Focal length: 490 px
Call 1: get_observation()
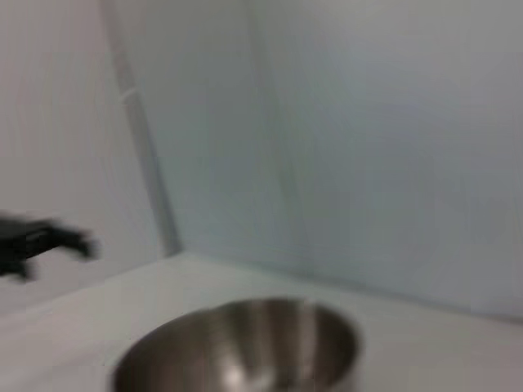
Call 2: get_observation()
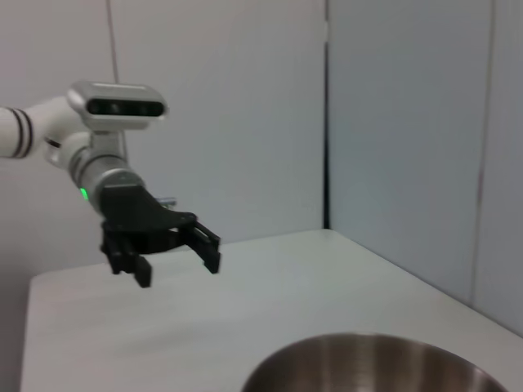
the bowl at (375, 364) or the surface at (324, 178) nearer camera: the bowl at (375, 364)
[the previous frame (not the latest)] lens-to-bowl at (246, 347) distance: 524 mm
